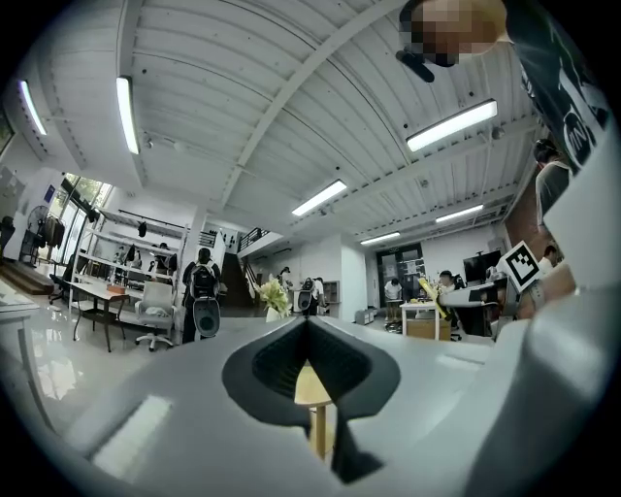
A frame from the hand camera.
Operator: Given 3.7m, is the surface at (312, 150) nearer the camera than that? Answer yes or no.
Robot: yes
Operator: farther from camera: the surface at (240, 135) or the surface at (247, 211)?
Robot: the surface at (247, 211)
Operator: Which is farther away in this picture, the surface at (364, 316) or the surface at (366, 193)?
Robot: the surface at (364, 316)
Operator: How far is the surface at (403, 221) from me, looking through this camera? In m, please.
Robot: 4.06m
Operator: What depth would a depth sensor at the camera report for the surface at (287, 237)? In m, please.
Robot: 4.83m
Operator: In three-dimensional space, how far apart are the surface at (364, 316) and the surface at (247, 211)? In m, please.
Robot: 4.78m
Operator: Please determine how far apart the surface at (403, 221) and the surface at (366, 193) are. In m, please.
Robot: 2.26m
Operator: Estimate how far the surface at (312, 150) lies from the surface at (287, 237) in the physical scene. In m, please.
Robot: 3.12m
